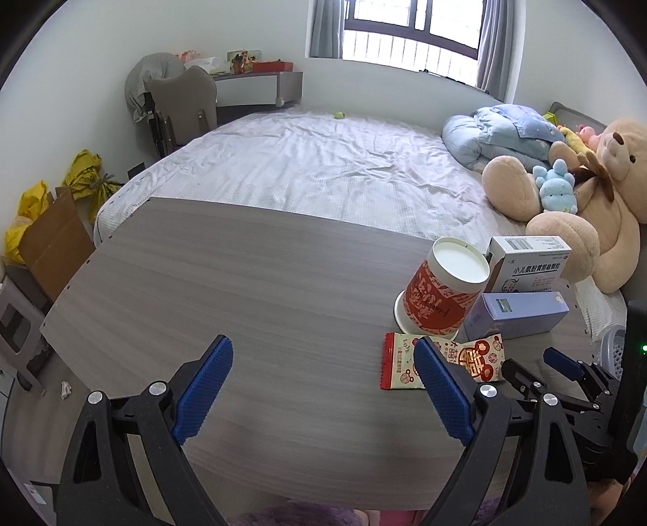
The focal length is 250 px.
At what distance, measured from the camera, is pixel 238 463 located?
12.9 cm

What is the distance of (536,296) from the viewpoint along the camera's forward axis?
0.20 metres

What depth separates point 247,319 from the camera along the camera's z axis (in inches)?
8.50

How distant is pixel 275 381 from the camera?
0.18m

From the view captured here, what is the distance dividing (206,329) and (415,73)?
1.79 m

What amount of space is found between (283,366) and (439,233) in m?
0.46

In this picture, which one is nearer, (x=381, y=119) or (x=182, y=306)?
(x=182, y=306)

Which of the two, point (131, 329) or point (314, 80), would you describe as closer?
point (131, 329)

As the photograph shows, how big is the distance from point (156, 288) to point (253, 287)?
0.12 metres

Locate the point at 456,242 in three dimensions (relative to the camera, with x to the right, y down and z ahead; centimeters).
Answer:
(11.3, -2.4, 18.8)

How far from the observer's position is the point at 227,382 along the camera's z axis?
0.566 ft

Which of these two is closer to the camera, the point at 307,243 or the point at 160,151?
the point at 307,243

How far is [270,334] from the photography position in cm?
20.8

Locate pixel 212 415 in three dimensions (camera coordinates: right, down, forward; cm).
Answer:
(-8.5, 11.0, 15.2)

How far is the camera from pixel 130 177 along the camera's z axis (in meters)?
1.22

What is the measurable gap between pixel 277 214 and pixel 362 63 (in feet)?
5.14

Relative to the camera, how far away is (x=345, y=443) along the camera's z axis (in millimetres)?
147
